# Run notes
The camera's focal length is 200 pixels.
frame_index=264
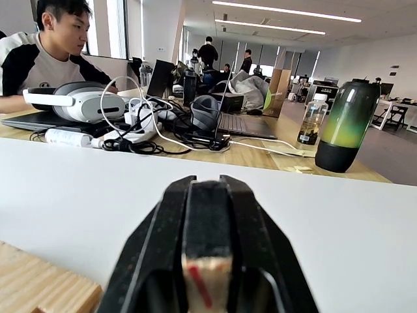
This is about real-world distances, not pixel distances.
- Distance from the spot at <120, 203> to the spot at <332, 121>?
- They're about 51.1 centimetres apart.
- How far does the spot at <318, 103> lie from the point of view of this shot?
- 67.9 centimetres from the camera.
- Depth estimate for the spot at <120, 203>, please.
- About 30.2 centimetres from the camera.
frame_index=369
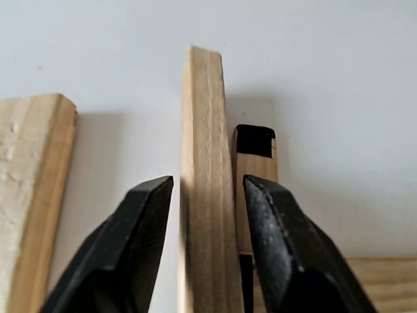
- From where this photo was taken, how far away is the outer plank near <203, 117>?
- That's 10.2 centimetres.
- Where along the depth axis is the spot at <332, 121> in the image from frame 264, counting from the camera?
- I'd say 49.4 centimetres.
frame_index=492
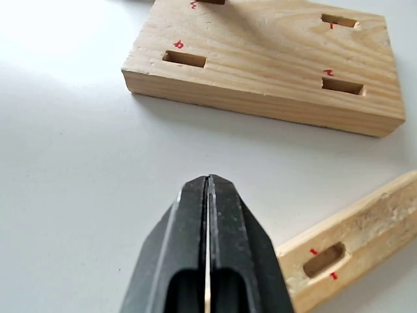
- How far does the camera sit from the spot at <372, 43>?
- Estimated at 17.3 centimetres.
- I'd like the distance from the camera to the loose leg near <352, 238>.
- 12.6 centimetres from the camera.
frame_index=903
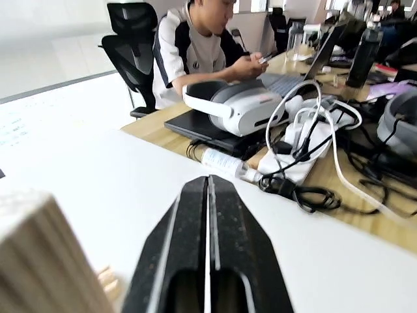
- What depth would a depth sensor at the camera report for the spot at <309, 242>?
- The spot at <309, 242> sits about 28.9 centimetres away.
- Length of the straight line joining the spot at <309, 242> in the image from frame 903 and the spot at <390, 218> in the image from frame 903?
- I get 16.7 centimetres.
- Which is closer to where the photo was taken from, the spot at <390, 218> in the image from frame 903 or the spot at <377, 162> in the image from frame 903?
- The spot at <390, 218> in the image from frame 903, it seems.
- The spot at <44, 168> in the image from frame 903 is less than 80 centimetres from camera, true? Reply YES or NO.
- YES
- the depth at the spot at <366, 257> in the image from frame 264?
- Depth: 25.8 centimetres.
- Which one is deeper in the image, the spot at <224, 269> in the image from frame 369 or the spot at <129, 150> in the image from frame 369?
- The spot at <129, 150> in the image from frame 369 is farther.
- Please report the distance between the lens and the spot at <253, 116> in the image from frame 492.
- It's 16.7 centimetres away.
